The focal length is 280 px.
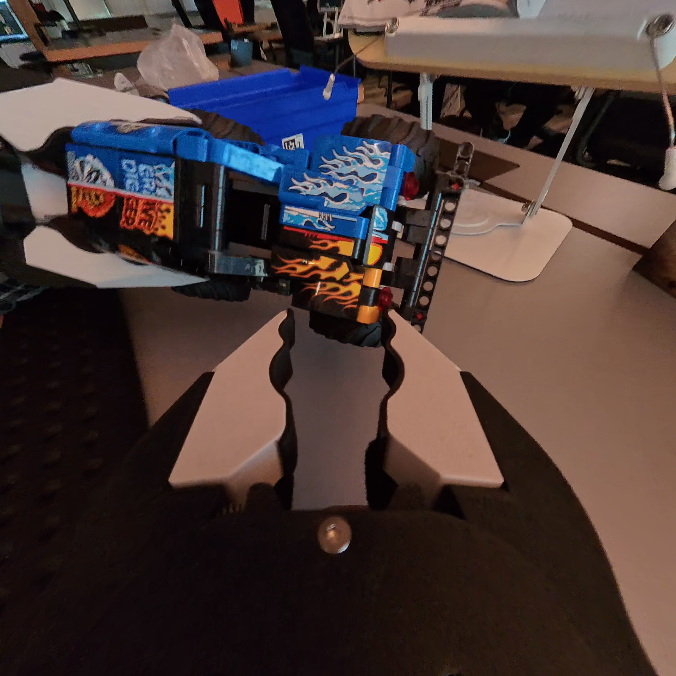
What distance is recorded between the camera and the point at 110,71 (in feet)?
3.980

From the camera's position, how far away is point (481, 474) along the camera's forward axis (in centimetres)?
6.3

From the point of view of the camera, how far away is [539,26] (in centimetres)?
19.9

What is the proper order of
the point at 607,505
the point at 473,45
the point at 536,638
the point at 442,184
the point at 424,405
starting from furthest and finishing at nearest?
the point at 473,45 → the point at 607,505 → the point at 442,184 → the point at 424,405 → the point at 536,638

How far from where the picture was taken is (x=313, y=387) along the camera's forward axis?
0.755ft

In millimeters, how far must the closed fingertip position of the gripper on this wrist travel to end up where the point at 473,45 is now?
255

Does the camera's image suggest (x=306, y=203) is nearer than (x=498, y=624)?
No

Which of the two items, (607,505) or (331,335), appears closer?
(331,335)

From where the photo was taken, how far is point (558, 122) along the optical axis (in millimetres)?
2021

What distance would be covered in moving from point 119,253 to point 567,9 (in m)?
0.337

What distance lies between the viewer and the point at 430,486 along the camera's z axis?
6.4cm

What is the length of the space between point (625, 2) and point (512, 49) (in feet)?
0.208

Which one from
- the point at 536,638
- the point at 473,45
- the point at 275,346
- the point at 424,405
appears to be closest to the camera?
the point at 536,638

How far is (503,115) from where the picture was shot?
2.076m

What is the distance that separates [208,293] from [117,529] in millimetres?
154

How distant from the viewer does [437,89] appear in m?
2.079

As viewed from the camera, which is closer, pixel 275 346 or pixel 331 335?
pixel 275 346

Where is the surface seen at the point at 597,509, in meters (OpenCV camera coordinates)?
(0.154, 0.101, 0.168)

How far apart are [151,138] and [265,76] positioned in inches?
25.44

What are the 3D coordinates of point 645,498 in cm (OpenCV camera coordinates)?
(18.4, 9.6, 16.9)

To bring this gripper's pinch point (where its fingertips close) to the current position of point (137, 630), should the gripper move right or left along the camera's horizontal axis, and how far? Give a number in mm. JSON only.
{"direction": "left", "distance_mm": 28}

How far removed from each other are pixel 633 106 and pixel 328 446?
1533 mm

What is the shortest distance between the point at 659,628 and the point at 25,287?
504mm

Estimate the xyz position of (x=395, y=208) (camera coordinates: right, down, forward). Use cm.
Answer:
(2.5, -5.7, 12.5)

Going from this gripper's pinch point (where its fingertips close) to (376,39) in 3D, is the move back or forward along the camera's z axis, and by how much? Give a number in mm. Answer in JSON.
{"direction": "forward", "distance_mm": 130}

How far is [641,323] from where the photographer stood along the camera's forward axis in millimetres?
252

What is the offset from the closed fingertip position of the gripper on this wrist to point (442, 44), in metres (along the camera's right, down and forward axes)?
(0.087, -0.232, 0.086)
